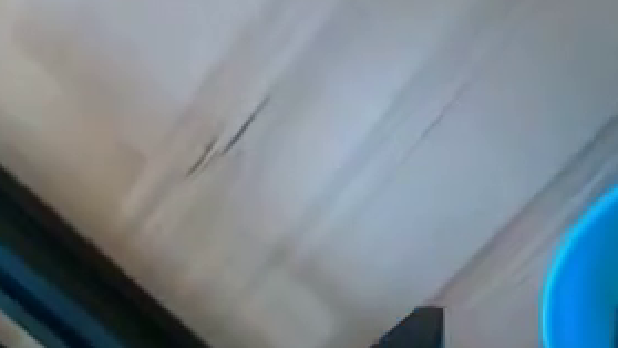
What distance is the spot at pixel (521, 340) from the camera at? That's 0.178 m.
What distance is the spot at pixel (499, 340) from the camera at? That's 0.180 m.
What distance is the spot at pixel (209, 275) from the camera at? That's 0.210 m.
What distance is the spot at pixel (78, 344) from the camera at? That's 0.210 m.
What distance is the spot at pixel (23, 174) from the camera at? That's 0.224 m.
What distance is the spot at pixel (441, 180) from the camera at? That's 0.173 m.
